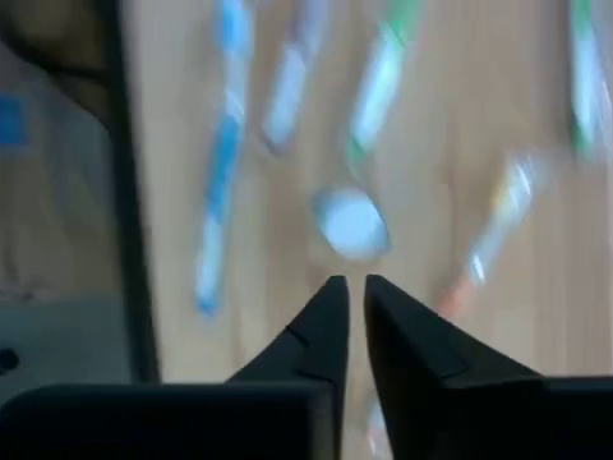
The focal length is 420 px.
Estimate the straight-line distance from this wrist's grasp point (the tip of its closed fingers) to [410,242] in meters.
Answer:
0.150

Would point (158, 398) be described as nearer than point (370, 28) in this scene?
Yes

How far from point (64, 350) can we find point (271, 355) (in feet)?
3.706

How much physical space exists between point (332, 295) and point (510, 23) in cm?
22.3

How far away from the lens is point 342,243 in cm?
25.4

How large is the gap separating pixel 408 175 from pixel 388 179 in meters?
0.012

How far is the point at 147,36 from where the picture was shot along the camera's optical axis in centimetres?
25.4

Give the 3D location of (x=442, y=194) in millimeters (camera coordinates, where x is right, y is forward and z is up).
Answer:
(81, 246, 21)

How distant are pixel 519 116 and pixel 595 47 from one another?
5.6 centimetres

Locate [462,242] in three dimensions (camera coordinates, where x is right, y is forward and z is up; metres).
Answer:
(0.095, 0.248, -0.007)

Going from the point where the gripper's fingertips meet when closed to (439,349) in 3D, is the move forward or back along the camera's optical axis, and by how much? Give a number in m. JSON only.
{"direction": "back", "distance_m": 0.044}

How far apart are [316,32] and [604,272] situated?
0.224m

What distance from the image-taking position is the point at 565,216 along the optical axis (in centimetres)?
24.0

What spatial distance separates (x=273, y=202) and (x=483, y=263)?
13.2cm

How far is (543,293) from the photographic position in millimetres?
247

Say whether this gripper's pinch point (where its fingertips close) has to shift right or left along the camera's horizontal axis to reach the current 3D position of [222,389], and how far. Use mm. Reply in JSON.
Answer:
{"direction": "left", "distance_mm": 22}

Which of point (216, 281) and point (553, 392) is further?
point (216, 281)

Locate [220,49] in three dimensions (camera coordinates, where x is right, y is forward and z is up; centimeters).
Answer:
(-5.1, 25.0, 10.8)

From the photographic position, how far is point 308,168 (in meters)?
0.252

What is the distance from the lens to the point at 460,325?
25.3cm

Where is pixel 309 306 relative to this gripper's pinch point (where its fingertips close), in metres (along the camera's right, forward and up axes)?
(-0.014, -0.022, 0.002)

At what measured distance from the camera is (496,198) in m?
0.243

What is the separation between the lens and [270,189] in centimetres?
25.5

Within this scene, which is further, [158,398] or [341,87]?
[341,87]

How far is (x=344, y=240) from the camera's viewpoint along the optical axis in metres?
0.254
